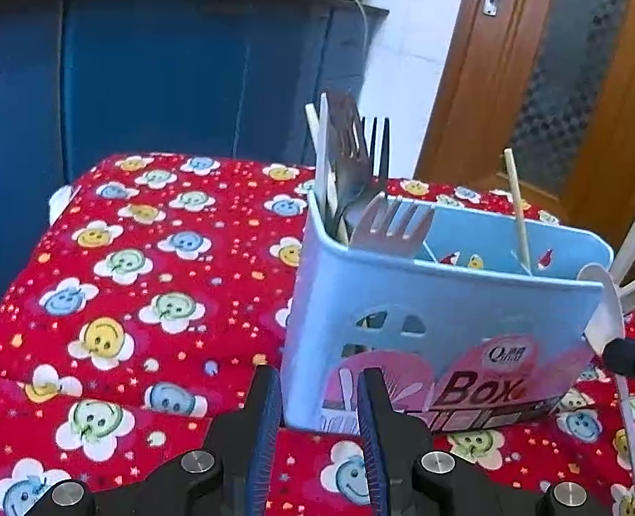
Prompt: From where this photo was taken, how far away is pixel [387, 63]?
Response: 1.50 m or so.

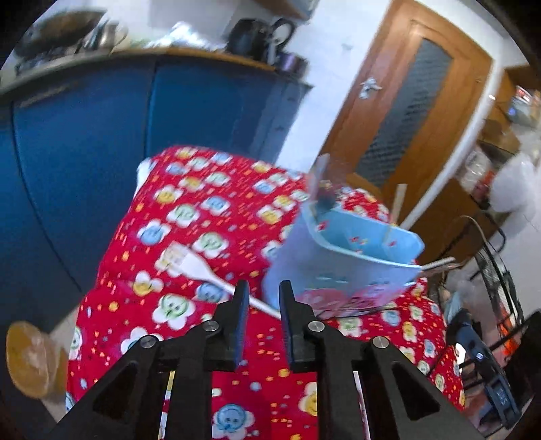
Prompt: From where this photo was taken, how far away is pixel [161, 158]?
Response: 0.36 m or so.

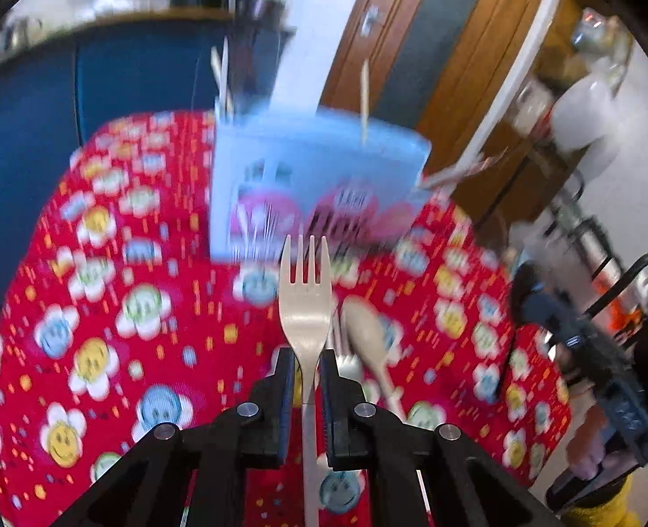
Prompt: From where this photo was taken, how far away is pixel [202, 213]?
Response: 0.24 m or so.

